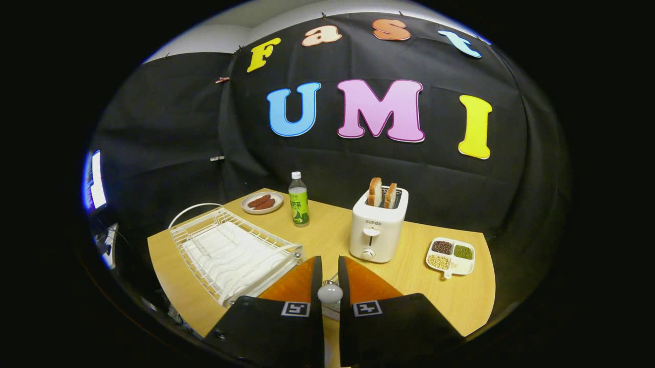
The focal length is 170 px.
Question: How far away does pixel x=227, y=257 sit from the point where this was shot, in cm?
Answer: About 36.9 cm.

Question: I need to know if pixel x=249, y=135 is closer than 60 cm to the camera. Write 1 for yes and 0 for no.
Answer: 0

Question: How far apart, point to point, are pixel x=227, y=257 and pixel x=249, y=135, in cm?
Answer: Just about 78.6 cm.

